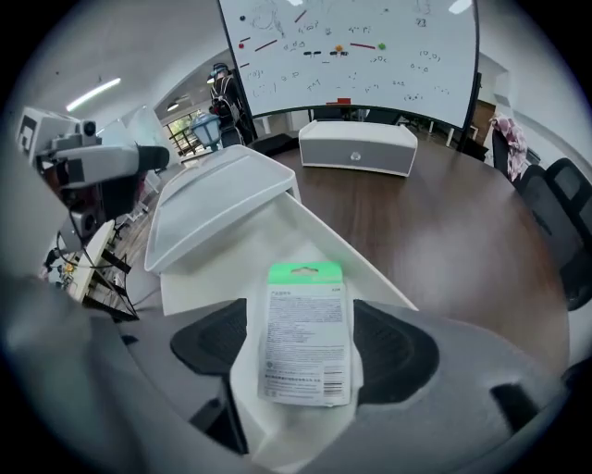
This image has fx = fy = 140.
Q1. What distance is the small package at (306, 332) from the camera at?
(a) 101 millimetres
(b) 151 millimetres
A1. a

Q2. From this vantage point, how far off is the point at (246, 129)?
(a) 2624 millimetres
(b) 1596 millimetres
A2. b

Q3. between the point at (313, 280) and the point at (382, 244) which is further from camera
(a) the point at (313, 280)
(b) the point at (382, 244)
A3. b

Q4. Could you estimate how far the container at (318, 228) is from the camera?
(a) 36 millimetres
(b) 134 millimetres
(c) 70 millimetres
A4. b

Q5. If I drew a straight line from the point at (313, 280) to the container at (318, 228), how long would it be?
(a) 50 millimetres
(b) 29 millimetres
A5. a

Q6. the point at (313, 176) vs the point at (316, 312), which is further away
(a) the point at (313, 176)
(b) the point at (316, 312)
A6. a

